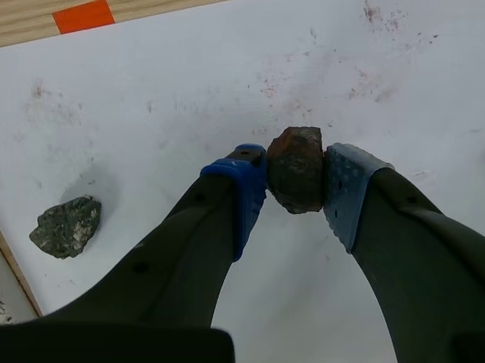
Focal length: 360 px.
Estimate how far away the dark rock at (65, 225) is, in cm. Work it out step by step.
Physical size: about 2.5 cm
Endpoints: (47, 253), (86, 195)
Size in the image = sqrt((86 - 47)^2 + (253 - 195)^2) = 70 px
Distance from the camera = focal length * physical size / size in the image = 360 * 2.5 / 70 = 12.9 cm
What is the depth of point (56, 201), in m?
0.149
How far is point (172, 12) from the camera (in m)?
0.120
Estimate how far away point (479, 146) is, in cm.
13.4
